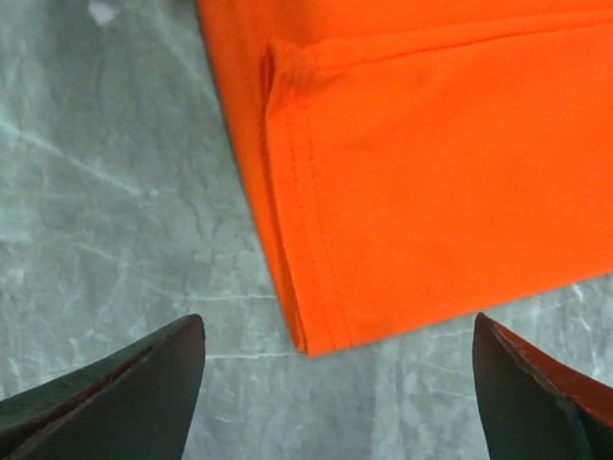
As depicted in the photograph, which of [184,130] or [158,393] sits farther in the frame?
[184,130]

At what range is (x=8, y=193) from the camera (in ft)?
0.600

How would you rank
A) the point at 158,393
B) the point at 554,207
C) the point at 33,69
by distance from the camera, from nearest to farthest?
the point at 158,393, the point at 33,69, the point at 554,207

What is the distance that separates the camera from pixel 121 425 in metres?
0.099

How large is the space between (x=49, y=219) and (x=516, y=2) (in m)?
0.178

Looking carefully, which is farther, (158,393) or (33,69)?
(33,69)

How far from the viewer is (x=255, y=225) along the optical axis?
0.194 meters

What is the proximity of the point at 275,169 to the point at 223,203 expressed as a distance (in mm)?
22

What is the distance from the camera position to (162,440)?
119 mm

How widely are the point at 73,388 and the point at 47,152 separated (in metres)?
0.110

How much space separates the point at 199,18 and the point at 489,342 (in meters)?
0.136

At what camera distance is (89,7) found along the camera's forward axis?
0.584 feet

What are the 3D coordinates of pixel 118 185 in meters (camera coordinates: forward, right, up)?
(0.187, -0.062, 0.015)

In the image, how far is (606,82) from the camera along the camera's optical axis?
199 mm

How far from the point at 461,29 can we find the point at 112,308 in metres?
0.157

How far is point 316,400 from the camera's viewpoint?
208 mm

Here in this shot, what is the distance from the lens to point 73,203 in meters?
0.186

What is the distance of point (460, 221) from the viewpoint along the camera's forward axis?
202mm

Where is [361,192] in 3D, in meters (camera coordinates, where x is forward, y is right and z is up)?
(0.195, 0.020, 0.013)

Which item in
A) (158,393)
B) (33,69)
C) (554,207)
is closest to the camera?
(158,393)

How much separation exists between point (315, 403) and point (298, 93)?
0.116 meters

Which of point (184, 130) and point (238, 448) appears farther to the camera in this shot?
point (238, 448)

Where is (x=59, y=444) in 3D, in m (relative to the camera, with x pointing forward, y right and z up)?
(0.080, -0.036, -0.031)
